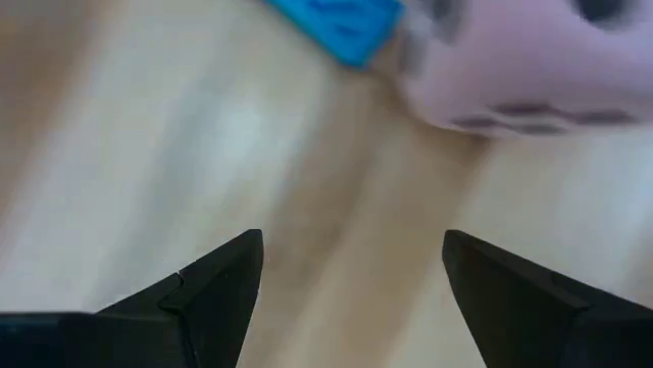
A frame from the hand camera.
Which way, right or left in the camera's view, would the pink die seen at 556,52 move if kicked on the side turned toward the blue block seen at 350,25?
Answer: right
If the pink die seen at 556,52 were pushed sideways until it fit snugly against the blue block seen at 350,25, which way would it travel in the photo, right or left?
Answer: left
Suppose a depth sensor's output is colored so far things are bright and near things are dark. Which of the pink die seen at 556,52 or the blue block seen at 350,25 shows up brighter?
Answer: the blue block
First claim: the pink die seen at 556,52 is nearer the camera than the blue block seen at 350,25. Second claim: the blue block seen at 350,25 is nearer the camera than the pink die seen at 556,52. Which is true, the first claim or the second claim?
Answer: the first claim
